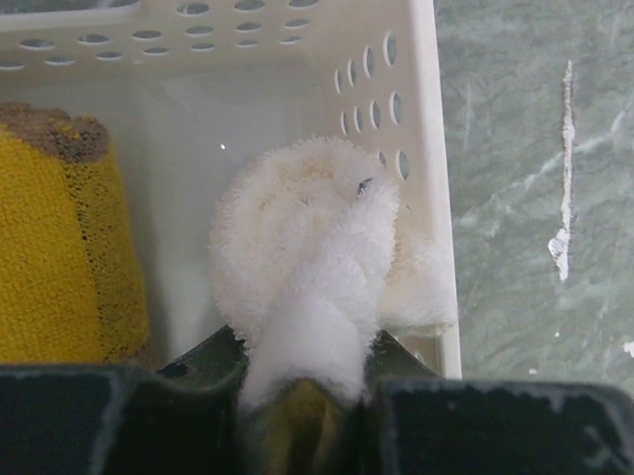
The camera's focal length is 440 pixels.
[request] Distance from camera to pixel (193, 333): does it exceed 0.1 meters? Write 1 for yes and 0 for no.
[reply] 1
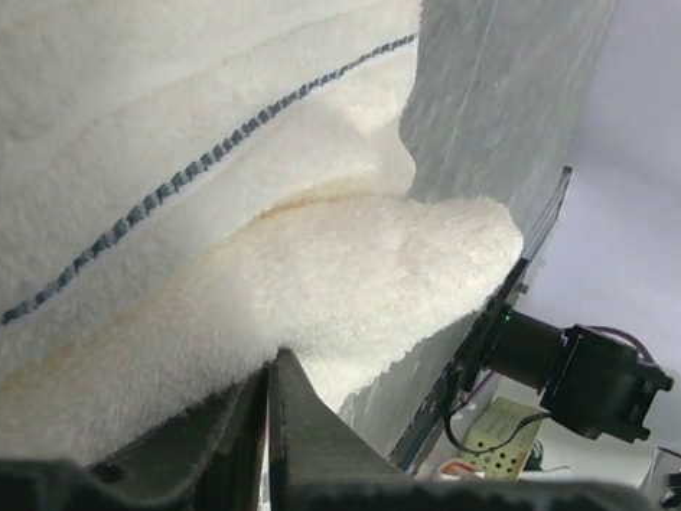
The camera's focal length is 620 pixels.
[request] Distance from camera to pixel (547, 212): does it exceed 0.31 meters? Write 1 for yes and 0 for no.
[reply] 1
